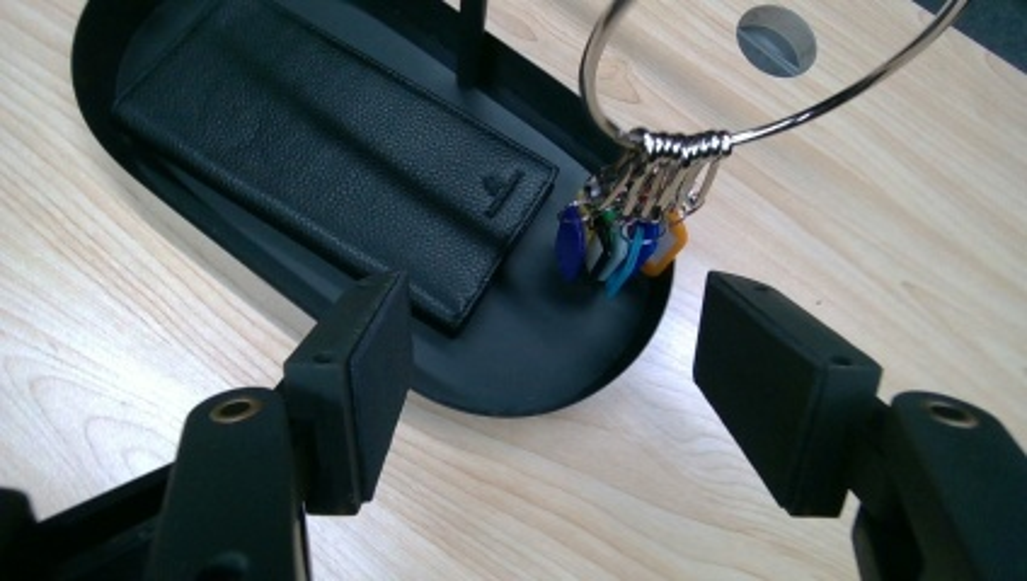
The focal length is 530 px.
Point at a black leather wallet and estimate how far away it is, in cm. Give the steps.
Position in the image: (352, 158)
Edges: (168, 50), (505, 251)
Size in the image = √((505 − 168)² + (251 − 50)²) = 392 px
Actual size ≈ 18.5 cm
Depth = focal length × actual size ÷ size in the image = 530 × 18.5 ÷ 392 = 25.0 cm
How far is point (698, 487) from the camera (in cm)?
24.5
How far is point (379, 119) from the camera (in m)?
0.248
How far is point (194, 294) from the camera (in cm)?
24.0
